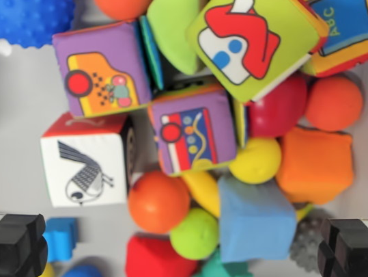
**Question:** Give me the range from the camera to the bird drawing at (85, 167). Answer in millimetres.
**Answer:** 345 mm.

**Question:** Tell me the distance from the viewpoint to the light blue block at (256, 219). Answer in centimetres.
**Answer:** 36.5 cm.

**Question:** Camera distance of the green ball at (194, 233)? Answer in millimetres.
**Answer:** 408 mm.

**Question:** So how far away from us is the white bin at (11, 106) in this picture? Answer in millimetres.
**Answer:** 400 mm.

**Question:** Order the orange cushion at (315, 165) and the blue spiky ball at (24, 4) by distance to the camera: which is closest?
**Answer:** The blue spiky ball.

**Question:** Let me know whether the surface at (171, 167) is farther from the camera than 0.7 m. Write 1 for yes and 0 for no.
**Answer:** 0

